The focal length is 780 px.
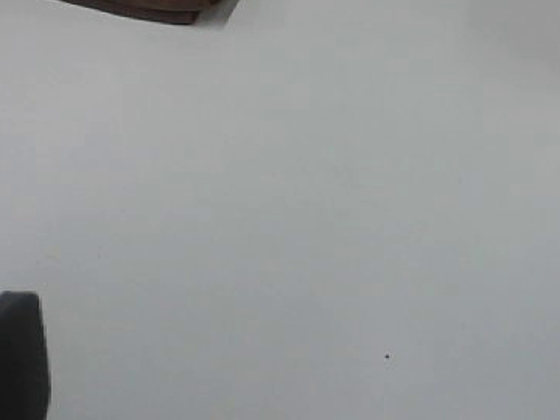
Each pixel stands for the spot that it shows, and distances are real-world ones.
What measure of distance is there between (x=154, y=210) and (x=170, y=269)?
38 millimetres

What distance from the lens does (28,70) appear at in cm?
48.8

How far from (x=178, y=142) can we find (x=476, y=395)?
21.6 cm

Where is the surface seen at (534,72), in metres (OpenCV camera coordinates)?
(0.163, -0.088, 0.485)

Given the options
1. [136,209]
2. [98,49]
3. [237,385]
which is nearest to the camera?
[237,385]

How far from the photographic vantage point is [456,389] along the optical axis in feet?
1.222

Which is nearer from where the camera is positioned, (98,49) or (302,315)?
(302,315)

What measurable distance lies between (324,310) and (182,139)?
0.136 meters

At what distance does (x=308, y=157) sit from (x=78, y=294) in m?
0.144

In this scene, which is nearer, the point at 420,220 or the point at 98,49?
the point at 420,220

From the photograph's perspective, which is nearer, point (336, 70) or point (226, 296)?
point (226, 296)

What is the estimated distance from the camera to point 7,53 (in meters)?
0.496

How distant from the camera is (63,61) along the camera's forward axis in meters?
0.492

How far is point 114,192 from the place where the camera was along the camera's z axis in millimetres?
438

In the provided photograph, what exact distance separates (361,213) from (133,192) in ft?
0.416

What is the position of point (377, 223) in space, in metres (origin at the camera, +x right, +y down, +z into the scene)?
(0.053, 0.007, 0.425)

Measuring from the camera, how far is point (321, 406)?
1.214 ft

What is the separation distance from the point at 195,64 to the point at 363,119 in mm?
113

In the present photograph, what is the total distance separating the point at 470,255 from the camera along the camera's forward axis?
1.352 feet

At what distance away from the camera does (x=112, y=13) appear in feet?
1.695

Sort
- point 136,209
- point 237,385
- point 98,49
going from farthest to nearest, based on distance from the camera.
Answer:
point 98,49 → point 136,209 → point 237,385

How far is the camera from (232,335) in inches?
15.37

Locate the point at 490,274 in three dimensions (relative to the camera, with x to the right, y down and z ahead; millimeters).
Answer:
(110, 34, 405)
